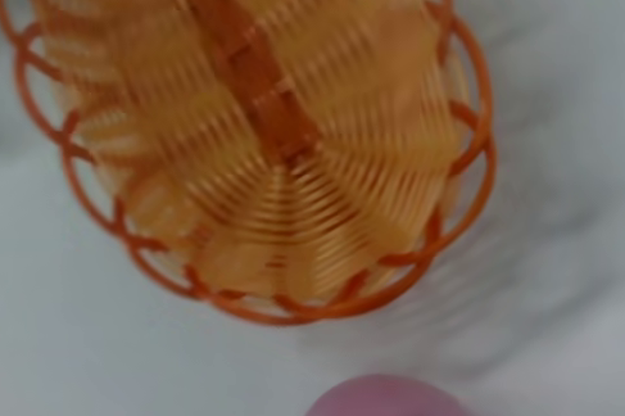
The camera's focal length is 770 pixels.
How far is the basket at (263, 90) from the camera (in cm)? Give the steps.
Physical span ≈ 15.7 cm
Edge pixels: (18, 85), (489, 85)
Apparent span = 489 - 18 = 471 px
Distance from the camera = focal length × physical span / apparent span = 770 × 15.7 / 471 = 25.7 cm
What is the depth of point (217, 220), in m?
0.235
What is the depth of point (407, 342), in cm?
22.8
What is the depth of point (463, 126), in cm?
23.5
